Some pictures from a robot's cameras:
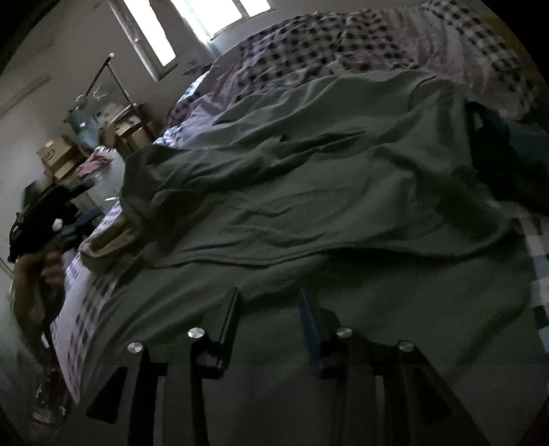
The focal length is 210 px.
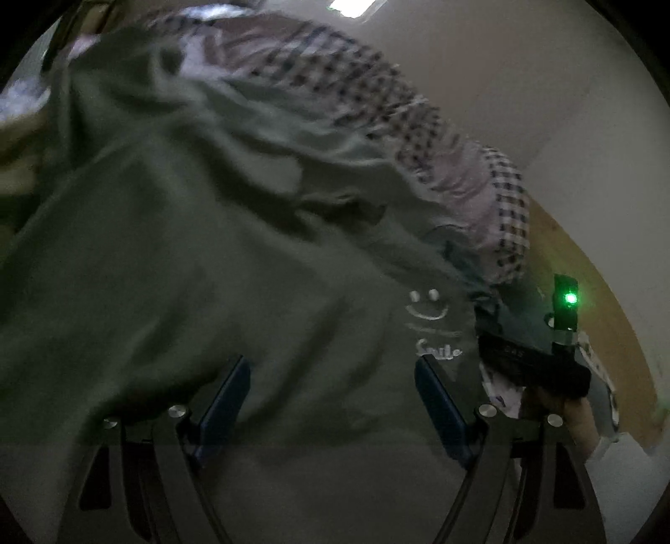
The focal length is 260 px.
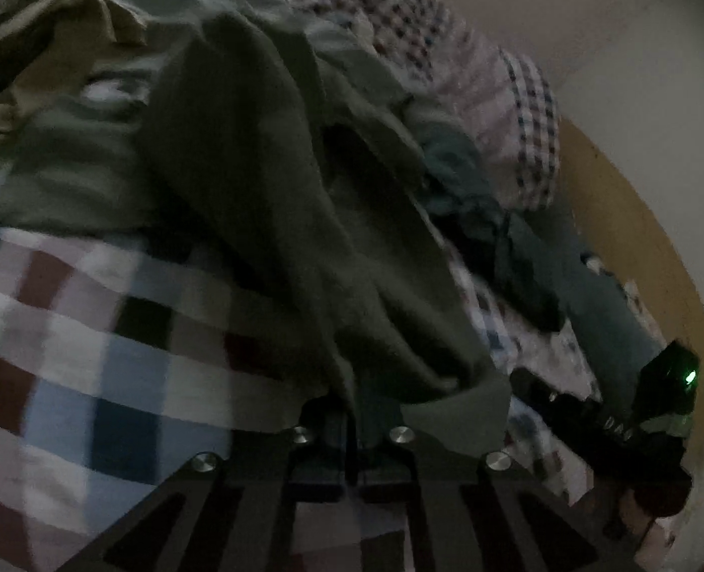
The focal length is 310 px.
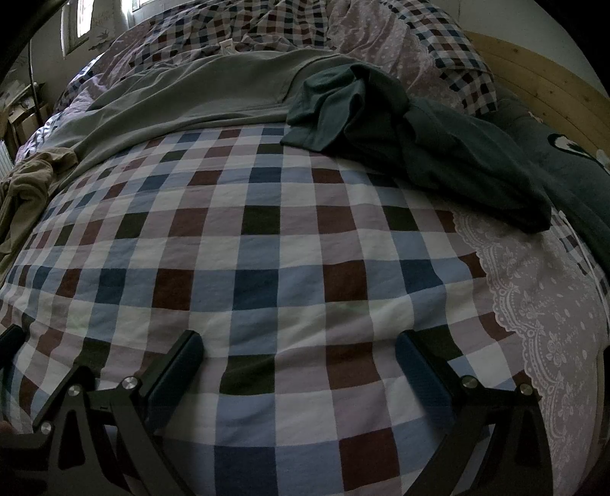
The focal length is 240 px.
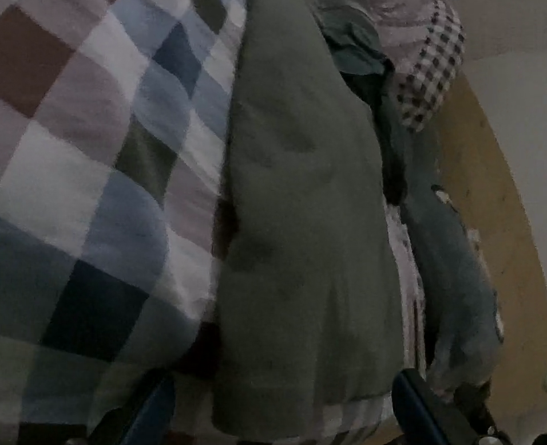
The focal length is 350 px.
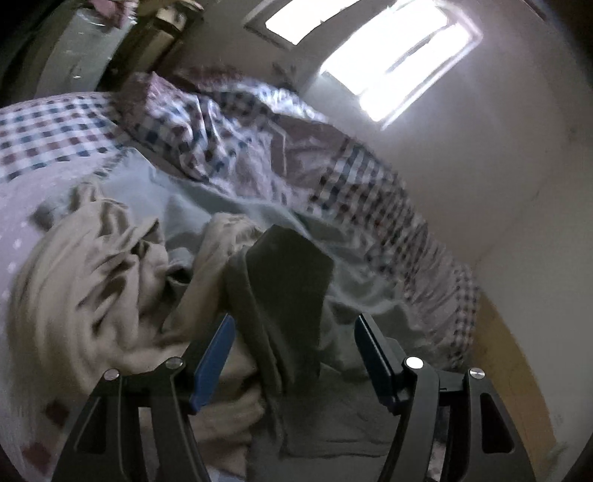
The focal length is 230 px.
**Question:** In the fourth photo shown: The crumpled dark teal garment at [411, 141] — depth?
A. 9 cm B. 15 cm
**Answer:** B. 15 cm

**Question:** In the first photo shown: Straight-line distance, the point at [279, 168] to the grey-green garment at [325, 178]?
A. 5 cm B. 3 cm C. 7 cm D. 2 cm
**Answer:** C. 7 cm

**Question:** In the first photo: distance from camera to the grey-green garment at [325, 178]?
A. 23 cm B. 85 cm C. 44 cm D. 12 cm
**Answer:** A. 23 cm

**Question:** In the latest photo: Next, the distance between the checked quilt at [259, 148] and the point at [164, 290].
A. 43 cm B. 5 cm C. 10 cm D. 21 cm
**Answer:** A. 43 cm

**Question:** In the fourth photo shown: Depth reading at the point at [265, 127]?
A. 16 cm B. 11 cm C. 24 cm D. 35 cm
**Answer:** C. 24 cm

